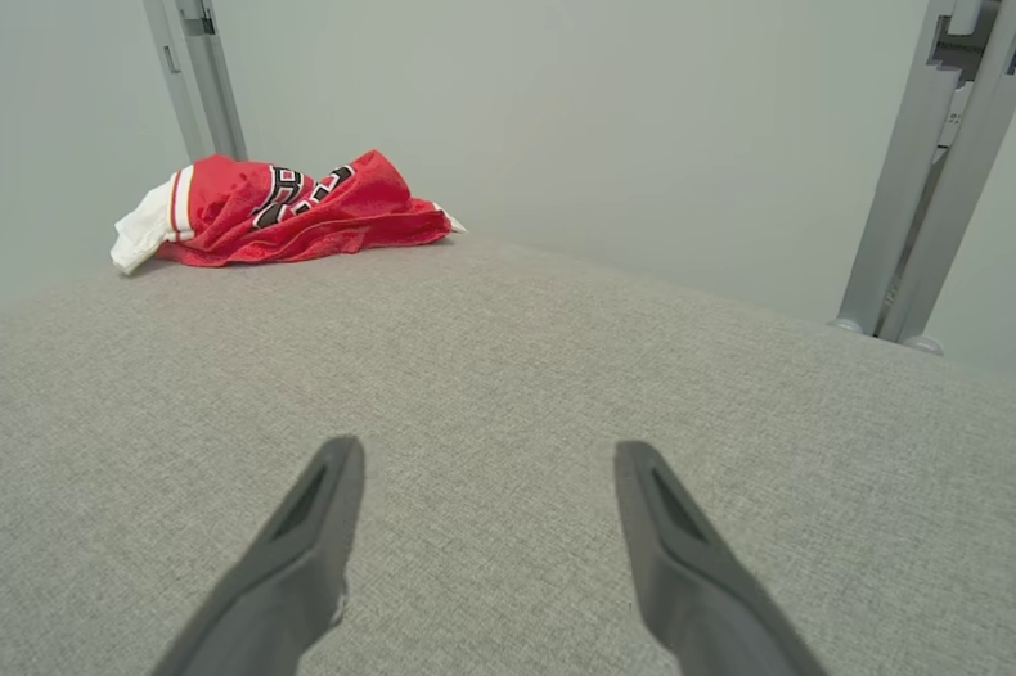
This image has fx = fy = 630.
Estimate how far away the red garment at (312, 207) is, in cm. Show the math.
Real size ≈ 20.6 cm
Endpoints: (171, 211), (434, 205)
Size in the image = √((434 - 171)² + (211 - 205)²) = 263 px
Distance = focal length · real size / size in the image = 630 · 20.6 / 263 = 49.3 cm
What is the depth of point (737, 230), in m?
0.654
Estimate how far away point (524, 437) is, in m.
0.281
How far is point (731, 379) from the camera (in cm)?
31.3
